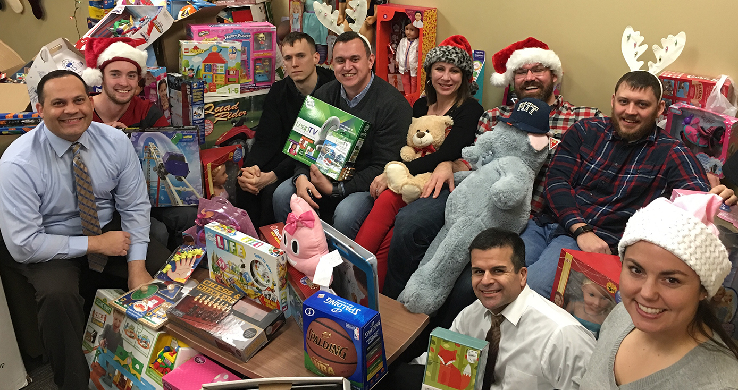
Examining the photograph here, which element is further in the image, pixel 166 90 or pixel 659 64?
pixel 166 90

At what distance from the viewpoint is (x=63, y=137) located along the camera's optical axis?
232 centimetres

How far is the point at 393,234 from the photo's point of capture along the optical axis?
2.54 meters

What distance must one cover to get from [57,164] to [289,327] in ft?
4.23

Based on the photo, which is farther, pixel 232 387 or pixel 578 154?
pixel 578 154

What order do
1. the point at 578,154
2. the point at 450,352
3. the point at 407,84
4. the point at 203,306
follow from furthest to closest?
the point at 407,84 → the point at 578,154 → the point at 203,306 → the point at 450,352

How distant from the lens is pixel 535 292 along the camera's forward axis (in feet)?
5.82

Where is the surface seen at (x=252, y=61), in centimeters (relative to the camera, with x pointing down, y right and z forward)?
(-89, -78, 356)

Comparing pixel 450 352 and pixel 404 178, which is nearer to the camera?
pixel 450 352

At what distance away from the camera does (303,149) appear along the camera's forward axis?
2.93 m

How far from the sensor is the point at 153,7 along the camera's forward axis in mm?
3426

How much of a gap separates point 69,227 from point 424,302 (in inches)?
63.4

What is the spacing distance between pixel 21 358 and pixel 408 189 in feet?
6.27

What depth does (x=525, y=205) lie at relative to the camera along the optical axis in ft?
7.68

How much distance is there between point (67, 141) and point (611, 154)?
239 cm

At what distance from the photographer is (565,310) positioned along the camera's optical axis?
1.96 meters

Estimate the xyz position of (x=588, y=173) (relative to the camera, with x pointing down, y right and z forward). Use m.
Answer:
(-0.10, 1.00, 2.43)

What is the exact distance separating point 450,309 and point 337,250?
73 centimetres

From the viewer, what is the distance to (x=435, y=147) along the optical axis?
110 inches

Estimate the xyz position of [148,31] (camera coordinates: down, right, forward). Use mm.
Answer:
(-1040, -1402, 3395)

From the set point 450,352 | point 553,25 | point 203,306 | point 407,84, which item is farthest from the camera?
point 407,84

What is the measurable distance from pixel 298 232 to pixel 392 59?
2.13 metres

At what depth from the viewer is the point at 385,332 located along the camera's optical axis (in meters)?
1.87
